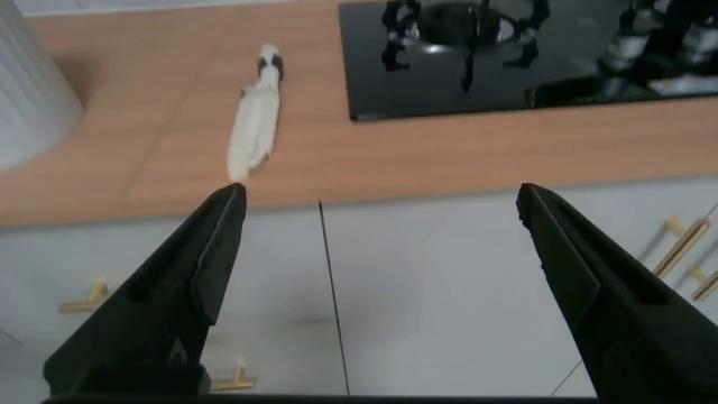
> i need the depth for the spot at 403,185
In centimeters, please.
approximately 31.8cm
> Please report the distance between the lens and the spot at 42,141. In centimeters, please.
approximately 35.6cm
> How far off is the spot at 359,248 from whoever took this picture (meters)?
approximately 0.391m
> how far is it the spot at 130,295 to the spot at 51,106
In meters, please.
approximately 0.387m
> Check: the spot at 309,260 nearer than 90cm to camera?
yes
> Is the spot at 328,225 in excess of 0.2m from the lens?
yes
